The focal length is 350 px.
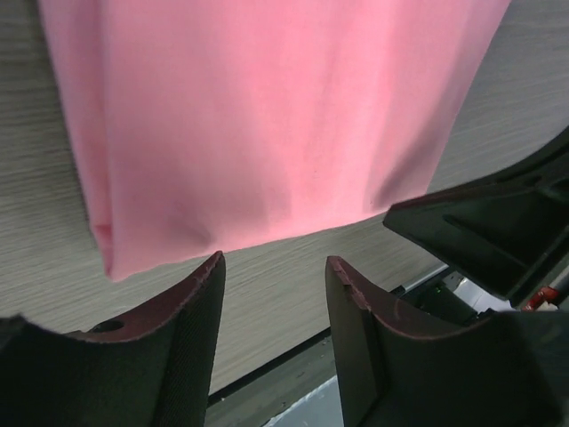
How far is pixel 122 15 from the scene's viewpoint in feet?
0.343

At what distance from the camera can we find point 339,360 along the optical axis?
11.5 cm

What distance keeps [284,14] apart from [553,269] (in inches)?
6.78

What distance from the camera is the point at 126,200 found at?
0.447 ft

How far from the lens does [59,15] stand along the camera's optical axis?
10.3 centimetres

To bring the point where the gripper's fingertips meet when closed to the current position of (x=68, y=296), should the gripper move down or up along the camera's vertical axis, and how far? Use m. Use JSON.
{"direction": "down", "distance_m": 0.020}

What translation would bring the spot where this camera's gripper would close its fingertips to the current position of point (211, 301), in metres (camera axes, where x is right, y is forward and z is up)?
(-0.020, -0.038, -0.009)

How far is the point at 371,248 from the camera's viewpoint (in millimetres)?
324

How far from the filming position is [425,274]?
45.9 cm

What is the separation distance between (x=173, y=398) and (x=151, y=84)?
0.321 ft

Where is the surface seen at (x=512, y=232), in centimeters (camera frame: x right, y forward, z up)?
(12.2, 18.5, -0.9)

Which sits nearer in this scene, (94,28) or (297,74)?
(94,28)

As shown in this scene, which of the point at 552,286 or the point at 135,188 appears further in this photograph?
the point at 552,286

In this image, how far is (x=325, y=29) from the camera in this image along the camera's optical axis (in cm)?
14.4

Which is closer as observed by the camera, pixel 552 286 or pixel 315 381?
pixel 552 286

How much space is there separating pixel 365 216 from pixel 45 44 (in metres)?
0.184

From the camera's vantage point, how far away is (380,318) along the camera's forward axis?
7.7cm

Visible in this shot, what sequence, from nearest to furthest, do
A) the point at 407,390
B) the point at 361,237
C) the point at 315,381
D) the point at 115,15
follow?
the point at 407,390, the point at 115,15, the point at 361,237, the point at 315,381

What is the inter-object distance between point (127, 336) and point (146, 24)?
0.314 feet

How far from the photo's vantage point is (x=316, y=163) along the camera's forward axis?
0.589 feet

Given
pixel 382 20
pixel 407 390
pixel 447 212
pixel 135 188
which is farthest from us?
pixel 447 212

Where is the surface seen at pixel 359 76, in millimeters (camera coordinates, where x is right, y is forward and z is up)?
(36, 167, 67)

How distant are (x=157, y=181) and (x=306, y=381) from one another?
0.350 m

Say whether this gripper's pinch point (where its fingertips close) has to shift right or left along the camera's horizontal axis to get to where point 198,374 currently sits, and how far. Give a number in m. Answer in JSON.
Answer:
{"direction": "left", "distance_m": 0.021}

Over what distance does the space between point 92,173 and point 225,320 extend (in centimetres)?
15.0

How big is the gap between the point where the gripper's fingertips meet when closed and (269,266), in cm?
9.7

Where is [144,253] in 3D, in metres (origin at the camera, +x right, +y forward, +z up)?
(-0.060, 0.149, -0.016)
